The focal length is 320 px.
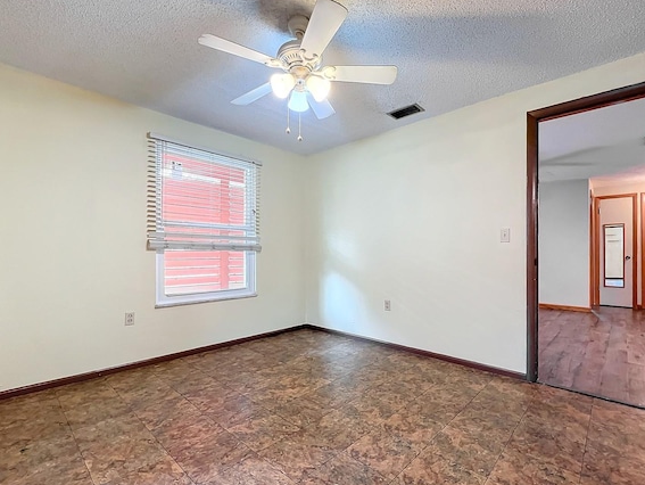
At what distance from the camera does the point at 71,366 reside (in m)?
2.46

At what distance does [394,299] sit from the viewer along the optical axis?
3.30 metres

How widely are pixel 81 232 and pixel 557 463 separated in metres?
3.42

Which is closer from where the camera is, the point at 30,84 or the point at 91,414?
the point at 91,414

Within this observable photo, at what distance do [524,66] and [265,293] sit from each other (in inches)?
126

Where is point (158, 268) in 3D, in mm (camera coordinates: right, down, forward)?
(-1520, 244, 2965)

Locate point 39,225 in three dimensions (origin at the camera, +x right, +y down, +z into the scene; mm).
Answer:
(-2085, -116, 2377)

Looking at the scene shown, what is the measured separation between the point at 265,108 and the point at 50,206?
6.05 ft

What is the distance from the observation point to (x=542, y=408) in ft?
6.48

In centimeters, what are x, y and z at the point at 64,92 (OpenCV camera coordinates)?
(-199, -115, 252)

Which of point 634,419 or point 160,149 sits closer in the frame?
point 634,419

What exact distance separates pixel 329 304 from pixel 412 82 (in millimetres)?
2586

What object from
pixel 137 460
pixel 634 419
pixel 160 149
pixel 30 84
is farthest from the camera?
pixel 160 149

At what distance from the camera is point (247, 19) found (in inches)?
70.5

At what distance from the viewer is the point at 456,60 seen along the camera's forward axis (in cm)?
215

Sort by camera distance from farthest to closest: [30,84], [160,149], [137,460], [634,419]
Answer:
[160,149], [30,84], [634,419], [137,460]

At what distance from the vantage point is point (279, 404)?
2077 mm

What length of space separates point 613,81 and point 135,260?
3.89 metres

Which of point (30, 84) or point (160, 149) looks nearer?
point (30, 84)

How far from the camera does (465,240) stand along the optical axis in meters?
2.81

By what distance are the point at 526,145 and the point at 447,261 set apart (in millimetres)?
1120

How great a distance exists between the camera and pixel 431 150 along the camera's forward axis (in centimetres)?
305

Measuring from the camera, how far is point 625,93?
6.93ft
